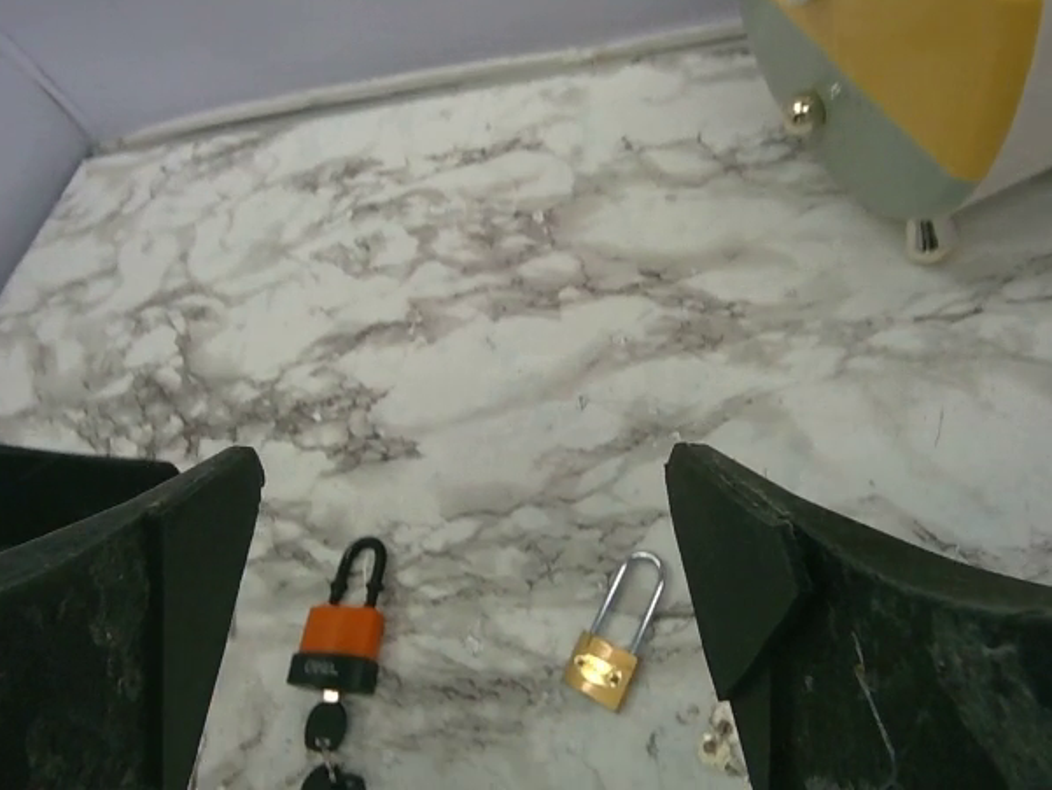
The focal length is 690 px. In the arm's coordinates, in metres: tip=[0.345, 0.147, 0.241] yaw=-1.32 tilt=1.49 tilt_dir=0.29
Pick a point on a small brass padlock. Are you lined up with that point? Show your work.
Small brass padlock: pixel (599, 668)
Going straight down, the gripper lands at: (652, 658)
Offset right in the picture: about -0.024 m
Offset up in the picture: about -0.004 m
Picture right, in the arm's axes = (cos(yaw), sin(yaw)) = (cos(-1.32), sin(-1.32)) = (0.248, -0.969)
Picture up, in the arm's axes = (-sin(yaw), cos(yaw)) = (0.969, 0.248)
Move = offset right * picture right + offset up * picture up = -0.024 * (0.248, -0.969) + (-0.004) * (0.969, 0.248) = (-0.010, 0.022) m
New position = tip + move = (0.345, 0.147) + (-0.010, 0.022) = (0.335, 0.169) m
Length of the move = sqrt((-0.010)^2 + 0.022^2) = 0.024 m
Lined up (within 0.02 m)? 0.024 >= 0.02, so no
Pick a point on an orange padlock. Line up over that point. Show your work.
Orange padlock: pixel (342, 636)
Going straight down, the gripper lands at: (652, 658)
Offset right in the picture: about -0.156 m
Offset up in the picture: about 0.020 m
Picture right, in the arm's axes = (cos(yaw), sin(yaw)) = (cos(-1.32), sin(-1.32)) = (0.248, -0.969)
Picture up, in the arm's axes = (-sin(yaw), cos(yaw)) = (0.969, 0.248)
Move = offset right * picture right + offset up * picture up = -0.156 * (0.248, -0.969) + 0.020 * (0.969, 0.248) = (-0.019, 0.156) m
New position = tip + move = (0.345, 0.147) + (-0.019, 0.156) = (0.326, 0.303) m
Length of the move = sqrt((-0.019)^2 + 0.156^2) = 0.157 m
Lined up to begin with (within 0.02 m)? 0.157 >= 0.02, so no
